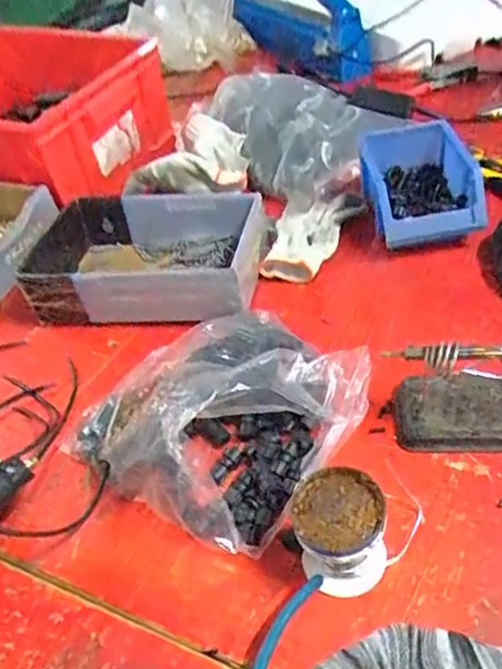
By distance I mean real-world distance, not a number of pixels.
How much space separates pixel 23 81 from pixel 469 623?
1.079m

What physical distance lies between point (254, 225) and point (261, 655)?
1.571 ft

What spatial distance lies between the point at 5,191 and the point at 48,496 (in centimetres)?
49.4

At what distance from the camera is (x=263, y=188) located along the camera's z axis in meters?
0.854

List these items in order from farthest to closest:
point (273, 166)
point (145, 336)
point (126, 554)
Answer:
point (273, 166)
point (145, 336)
point (126, 554)

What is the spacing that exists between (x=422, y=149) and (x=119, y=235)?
1.343ft

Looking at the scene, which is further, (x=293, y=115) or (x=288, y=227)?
(x=293, y=115)

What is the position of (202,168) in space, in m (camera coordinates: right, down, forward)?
(-0.062, -0.221, 0.843)

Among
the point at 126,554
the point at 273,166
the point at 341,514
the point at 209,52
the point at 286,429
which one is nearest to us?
the point at 341,514

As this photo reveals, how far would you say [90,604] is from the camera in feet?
1.514

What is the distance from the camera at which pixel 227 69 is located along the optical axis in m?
1.180

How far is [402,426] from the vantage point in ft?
1.728

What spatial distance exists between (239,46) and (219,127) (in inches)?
16.02

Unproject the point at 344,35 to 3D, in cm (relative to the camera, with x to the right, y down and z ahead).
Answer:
(16.0, -49.7, 104.4)

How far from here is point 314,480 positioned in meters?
0.437

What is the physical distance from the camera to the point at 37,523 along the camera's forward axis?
53.0 centimetres

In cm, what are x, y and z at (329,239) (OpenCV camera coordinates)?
(9.8, -11.6, 74.7)

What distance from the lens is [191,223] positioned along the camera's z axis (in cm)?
78.5

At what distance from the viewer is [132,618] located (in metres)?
0.449

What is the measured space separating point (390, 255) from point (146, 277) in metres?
0.284

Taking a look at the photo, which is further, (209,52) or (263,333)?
(209,52)

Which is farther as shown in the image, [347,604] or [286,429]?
[286,429]

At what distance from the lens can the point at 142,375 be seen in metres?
0.570
